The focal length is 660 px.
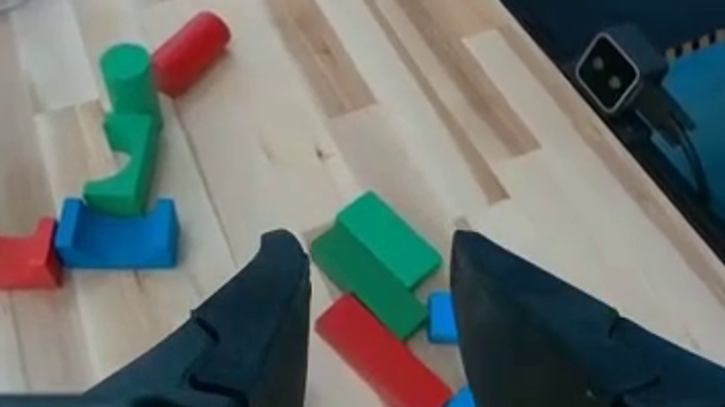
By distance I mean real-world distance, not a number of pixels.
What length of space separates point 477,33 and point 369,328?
0.261 meters

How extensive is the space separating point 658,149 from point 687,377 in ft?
1.427

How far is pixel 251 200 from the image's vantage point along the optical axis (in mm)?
404

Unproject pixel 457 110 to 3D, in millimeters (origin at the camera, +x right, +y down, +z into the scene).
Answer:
(65, -65, 460)

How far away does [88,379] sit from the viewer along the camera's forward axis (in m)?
0.336

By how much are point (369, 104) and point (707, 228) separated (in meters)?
0.230

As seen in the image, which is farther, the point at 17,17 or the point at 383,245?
the point at 17,17

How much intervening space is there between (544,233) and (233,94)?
8.77 inches

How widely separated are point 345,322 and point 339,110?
6.19 inches

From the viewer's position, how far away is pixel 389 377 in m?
0.342

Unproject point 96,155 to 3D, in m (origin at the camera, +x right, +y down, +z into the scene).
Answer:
(-0.169, -0.030, 0.408)

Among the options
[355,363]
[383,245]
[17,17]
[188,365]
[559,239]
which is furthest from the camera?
[17,17]

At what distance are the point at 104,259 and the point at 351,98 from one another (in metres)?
0.196

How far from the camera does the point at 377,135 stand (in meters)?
0.441

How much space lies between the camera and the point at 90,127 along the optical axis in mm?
419

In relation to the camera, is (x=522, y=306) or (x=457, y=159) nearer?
(x=522, y=306)

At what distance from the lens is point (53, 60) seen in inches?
17.49

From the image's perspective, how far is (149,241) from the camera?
363 mm

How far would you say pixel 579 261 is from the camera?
0.408 m

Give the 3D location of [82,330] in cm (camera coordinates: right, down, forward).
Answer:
(-15.0, 6.8, 34.8)

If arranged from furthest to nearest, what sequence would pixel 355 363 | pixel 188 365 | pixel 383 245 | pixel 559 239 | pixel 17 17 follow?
1. pixel 17 17
2. pixel 559 239
3. pixel 383 245
4. pixel 355 363
5. pixel 188 365

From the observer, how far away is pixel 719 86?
2.640ft

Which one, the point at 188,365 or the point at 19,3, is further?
the point at 19,3
